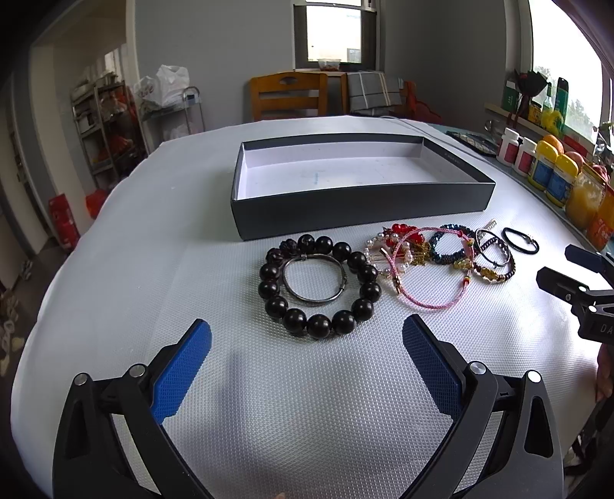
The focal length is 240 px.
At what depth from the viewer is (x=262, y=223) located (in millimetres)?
193

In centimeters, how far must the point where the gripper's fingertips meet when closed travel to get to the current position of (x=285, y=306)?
1.8

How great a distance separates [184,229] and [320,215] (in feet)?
0.466

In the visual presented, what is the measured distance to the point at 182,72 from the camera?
78.4 cm

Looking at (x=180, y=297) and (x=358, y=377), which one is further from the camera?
(x=180, y=297)

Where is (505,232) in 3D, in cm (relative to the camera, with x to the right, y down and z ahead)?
(23.7, -2.6, 20.8)

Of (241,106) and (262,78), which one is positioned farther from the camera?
(241,106)

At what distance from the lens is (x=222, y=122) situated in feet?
3.766

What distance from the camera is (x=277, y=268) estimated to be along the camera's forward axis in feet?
0.542

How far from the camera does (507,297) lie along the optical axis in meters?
0.144

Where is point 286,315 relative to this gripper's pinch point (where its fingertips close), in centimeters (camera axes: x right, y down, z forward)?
(-1.1, 0.1, 0.3)

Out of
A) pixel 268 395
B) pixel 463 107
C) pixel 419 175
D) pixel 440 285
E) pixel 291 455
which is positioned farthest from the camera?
pixel 463 107

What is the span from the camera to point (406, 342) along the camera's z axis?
10.4 centimetres

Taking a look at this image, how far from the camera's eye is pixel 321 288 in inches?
6.52

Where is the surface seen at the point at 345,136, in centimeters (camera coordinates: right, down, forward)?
(5.8, -17.3, 31.6)

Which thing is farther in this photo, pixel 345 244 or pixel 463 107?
pixel 463 107

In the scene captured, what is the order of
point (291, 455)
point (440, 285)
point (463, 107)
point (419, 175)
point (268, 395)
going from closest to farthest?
point (291, 455) < point (268, 395) < point (440, 285) < point (419, 175) < point (463, 107)

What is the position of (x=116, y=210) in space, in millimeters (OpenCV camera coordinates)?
(-293, -66, 271)

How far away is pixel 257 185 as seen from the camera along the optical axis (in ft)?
0.904

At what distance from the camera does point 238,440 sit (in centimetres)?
9.1

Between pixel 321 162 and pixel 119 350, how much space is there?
32.5cm

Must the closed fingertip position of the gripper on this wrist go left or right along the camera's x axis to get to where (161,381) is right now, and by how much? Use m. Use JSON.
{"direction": "left", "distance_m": 0.048}

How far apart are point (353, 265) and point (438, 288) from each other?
0.226 feet

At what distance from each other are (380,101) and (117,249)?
130.9 centimetres

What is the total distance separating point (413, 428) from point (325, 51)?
1613 mm

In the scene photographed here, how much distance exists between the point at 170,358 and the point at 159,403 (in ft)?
0.065

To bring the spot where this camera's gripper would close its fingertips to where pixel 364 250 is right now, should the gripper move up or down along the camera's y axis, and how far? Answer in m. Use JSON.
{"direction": "up", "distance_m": 0.037}
